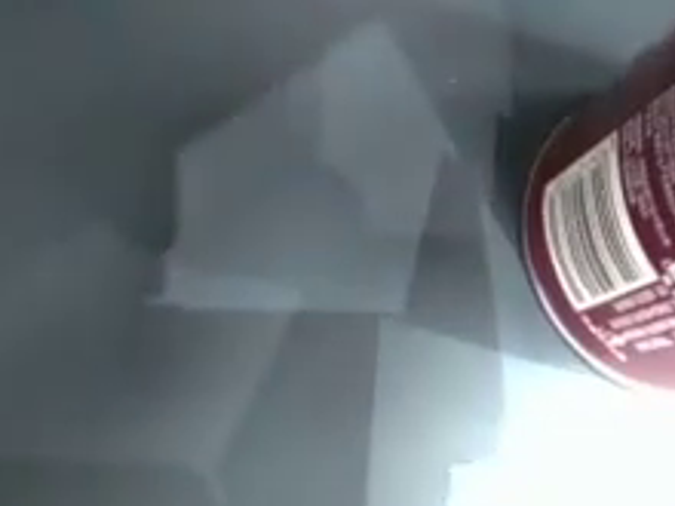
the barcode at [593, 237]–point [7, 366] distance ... 11 centimeters
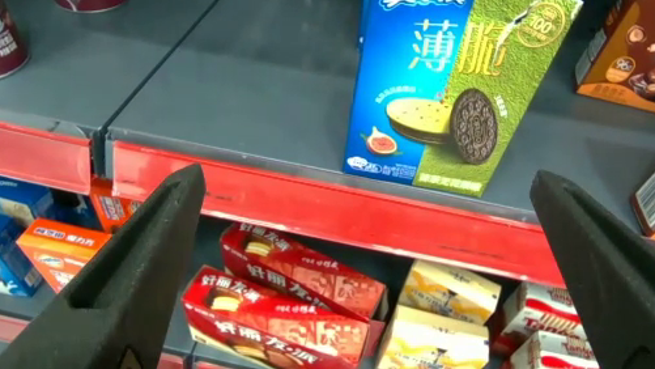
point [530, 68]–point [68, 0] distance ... 39 centimeters
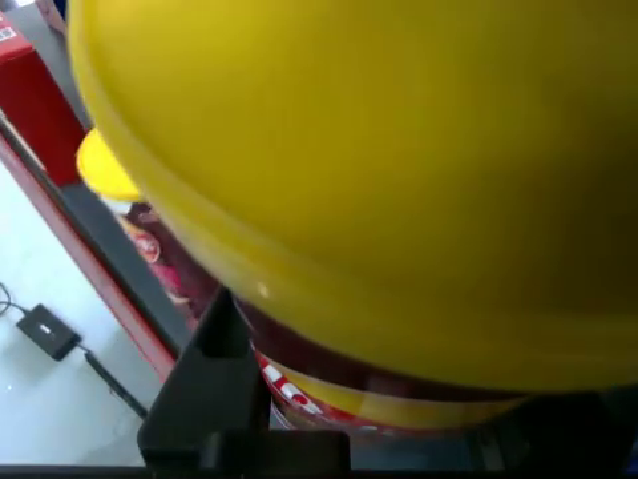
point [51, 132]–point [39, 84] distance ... 5 centimeters
